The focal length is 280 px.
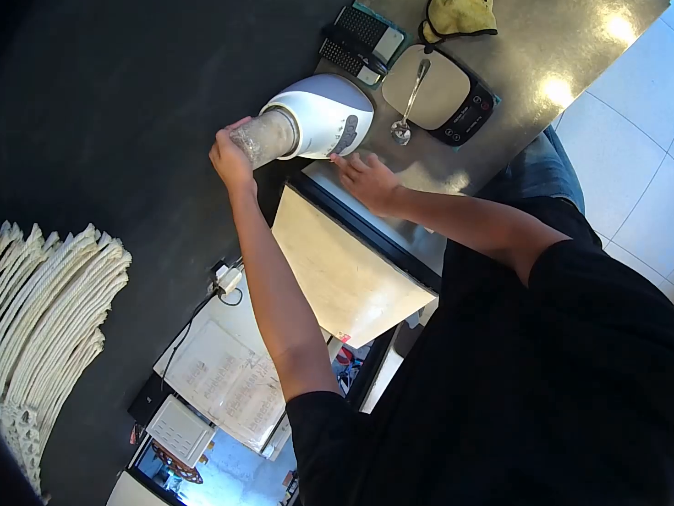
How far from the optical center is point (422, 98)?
1.461ft

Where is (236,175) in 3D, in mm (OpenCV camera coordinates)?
(-152, -111, 389)

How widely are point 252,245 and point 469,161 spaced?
1.437 ft

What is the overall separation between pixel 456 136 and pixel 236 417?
1.057 m

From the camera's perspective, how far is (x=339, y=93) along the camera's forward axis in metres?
0.494

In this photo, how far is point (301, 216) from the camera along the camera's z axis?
0.745 m

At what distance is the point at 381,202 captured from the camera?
0.497m

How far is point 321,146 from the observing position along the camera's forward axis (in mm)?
541

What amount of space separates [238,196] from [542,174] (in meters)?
0.531

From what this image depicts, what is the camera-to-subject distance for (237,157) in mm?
387

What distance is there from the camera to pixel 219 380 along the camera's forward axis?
88.0 cm

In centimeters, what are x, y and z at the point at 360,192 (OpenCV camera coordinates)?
(4.3, -11.2, 51.9)

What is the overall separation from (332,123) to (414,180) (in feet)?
0.755

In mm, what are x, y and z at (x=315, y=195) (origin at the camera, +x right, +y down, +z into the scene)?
(-58, -147, 716)

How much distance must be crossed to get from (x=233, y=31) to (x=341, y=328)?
38.92 inches

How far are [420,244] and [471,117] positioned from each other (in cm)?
38.2

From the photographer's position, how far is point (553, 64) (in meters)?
0.295

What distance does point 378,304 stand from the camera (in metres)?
0.833
